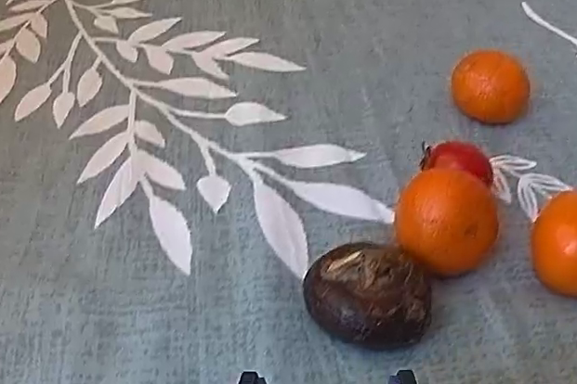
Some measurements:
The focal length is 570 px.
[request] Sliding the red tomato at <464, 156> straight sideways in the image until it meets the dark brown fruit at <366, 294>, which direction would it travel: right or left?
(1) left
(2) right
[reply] (1)
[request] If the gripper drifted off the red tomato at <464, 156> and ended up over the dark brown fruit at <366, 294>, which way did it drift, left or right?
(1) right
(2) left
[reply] (2)
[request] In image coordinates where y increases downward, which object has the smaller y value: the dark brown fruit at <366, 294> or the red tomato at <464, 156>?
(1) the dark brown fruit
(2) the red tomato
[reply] (2)
